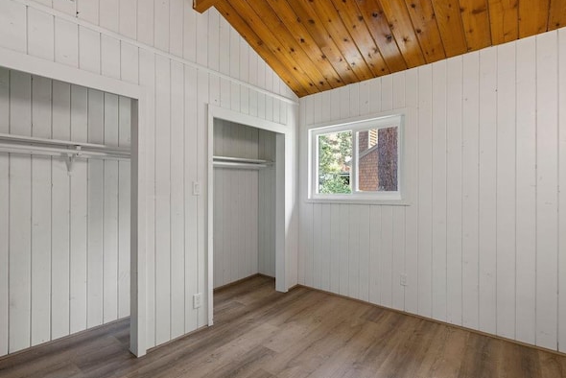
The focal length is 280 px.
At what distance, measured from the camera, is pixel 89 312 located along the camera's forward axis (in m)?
2.68

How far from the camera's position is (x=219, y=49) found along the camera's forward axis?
112 inches

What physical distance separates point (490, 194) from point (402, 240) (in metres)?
0.90

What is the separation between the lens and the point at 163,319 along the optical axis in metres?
2.41

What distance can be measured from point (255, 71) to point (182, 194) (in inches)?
64.7

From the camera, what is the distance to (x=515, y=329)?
230 cm

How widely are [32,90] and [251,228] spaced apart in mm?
2849

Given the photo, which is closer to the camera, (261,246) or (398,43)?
(398,43)

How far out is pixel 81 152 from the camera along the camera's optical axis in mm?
2457

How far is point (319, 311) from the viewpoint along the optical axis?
3.02 meters

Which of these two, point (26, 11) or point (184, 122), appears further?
point (184, 122)

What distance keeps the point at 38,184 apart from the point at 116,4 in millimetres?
1573

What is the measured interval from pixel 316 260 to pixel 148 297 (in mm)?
2011

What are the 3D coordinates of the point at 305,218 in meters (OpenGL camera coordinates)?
(0.30, -0.39, -3.72)

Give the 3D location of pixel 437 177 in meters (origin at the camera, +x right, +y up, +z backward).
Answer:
(1.52, 0.11, -2.70)

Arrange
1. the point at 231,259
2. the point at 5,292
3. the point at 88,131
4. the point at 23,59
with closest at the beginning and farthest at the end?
the point at 23,59
the point at 5,292
the point at 88,131
the point at 231,259

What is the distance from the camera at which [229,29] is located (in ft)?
9.77

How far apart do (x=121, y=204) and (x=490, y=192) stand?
3509mm

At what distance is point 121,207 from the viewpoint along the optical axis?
9.55 ft

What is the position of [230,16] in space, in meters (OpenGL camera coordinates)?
(-0.53, 1.75, -2.89)

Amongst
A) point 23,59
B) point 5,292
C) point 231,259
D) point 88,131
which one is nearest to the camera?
point 23,59

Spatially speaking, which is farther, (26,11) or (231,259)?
(231,259)

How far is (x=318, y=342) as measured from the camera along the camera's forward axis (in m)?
2.42
